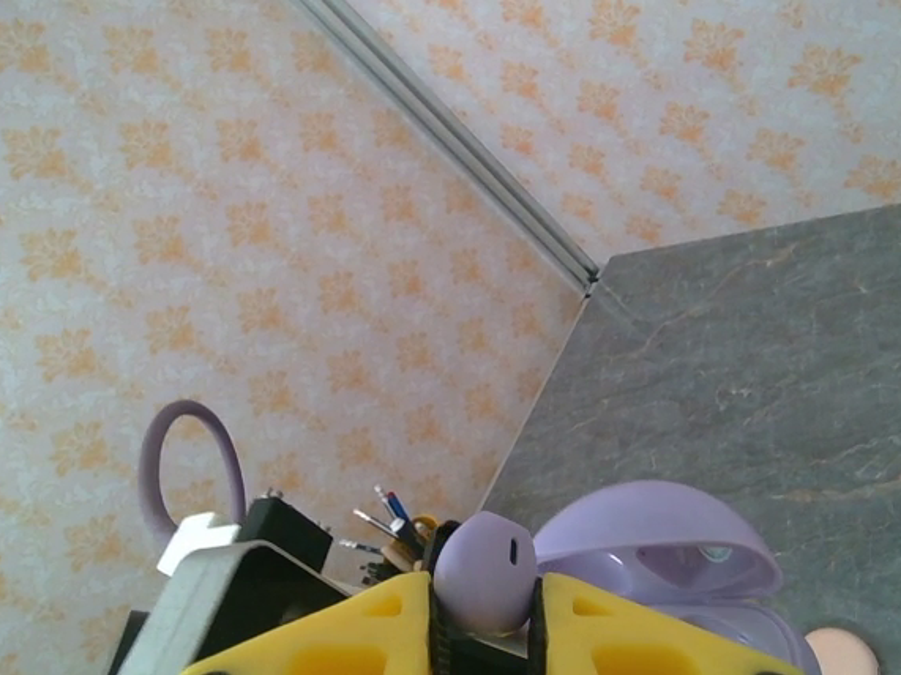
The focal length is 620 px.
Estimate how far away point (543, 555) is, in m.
0.11
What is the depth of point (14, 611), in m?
0.57
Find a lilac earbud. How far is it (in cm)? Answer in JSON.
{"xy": [486, 568], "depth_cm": 8.4}
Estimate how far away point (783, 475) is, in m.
0.51
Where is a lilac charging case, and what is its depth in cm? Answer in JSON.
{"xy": [658, 543], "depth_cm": 10.1}
